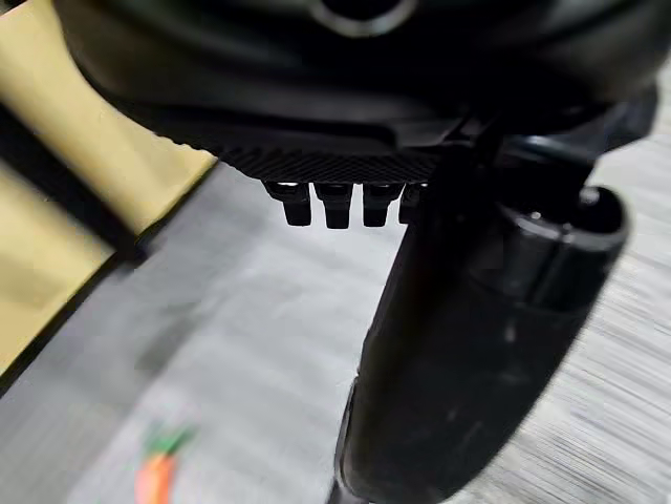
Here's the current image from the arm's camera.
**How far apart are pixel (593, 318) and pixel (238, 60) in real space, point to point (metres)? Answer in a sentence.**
Going straight from pixel (593, 318) to pixel (238, 60) covers 0.897 metres.

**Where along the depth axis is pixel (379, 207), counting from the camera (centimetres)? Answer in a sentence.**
Pixel (379, 207) has a depth from the camera of 14.9 centimetres.

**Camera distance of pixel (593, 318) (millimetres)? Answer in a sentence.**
From the lens, pixel (593, 318) is about 723 millimetres away.

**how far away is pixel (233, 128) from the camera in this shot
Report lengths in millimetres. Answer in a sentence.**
The estimated depth of pixel (233, 128) from the camera is 57 millimetres.

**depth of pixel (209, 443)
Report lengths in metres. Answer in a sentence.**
Pixel (209, 443) is at a depth of 0.562 metres.

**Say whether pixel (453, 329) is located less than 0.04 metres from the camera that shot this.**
nope

